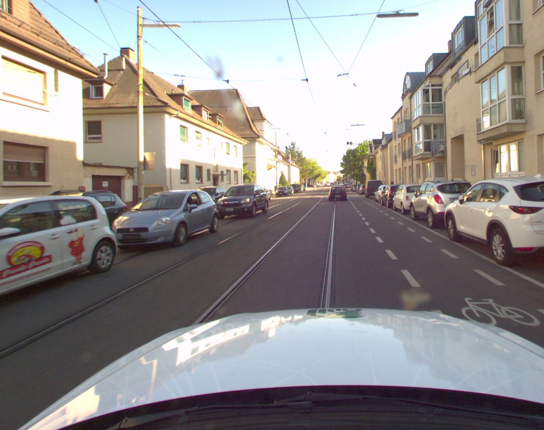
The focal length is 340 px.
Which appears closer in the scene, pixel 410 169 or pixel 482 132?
pixel 482 132

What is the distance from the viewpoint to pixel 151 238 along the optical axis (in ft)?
29.2

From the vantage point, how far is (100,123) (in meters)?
24.6

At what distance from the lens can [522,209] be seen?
503 cm

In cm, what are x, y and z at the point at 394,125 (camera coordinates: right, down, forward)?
(1423, -1014, 3643)

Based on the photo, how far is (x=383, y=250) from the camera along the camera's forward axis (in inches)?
294

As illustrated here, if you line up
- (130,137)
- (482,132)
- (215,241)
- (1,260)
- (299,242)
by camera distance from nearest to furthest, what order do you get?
(1,260) < (299,242) < (215,241) < (482,132) < (130,137)

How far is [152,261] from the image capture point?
24.6 feet

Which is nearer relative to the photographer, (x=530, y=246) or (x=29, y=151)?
(x=530, y=246)

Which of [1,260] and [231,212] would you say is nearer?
[1,260]

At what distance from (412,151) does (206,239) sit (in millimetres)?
23482

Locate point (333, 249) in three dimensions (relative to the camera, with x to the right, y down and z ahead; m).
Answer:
(1.43, 0.77, 7.65)

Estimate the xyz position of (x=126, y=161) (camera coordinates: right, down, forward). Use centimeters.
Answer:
(-949, -363, 2445)

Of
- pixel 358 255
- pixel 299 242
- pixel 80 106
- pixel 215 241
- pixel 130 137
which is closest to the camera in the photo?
pixel 358 255

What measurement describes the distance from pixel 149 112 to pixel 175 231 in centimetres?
1737

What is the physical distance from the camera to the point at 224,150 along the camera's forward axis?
3522 cm

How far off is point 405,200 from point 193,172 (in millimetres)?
17963

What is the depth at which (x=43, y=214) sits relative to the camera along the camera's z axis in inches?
239

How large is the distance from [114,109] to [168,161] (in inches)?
186

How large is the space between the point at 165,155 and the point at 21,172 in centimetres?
1026

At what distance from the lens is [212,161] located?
105ft

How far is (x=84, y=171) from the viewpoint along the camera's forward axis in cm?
1707

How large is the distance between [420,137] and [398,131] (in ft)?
22.6
